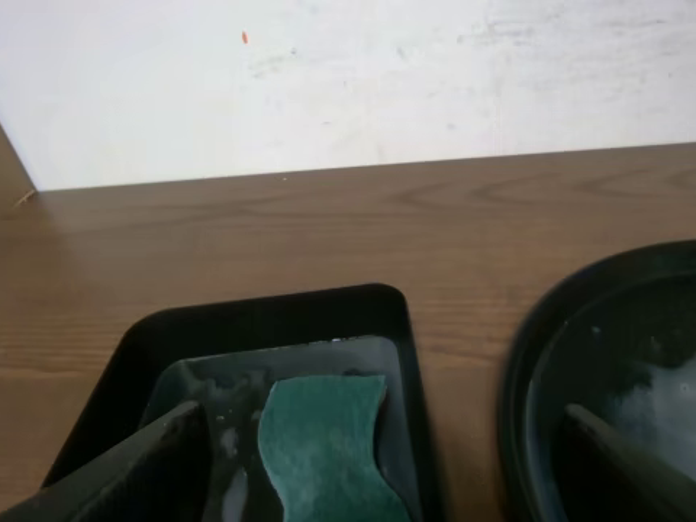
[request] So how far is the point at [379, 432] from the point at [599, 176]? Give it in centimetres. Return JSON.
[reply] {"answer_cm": 39.2}
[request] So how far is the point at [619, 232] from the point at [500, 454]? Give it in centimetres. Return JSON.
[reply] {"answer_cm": 26.2}
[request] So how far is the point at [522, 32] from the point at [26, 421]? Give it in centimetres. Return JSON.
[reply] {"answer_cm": 56.1}
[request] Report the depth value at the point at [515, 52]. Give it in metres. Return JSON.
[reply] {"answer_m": 0.508}
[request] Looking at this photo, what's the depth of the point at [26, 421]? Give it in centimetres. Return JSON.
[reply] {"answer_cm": 32.4}
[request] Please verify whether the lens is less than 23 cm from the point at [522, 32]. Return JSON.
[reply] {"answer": false}
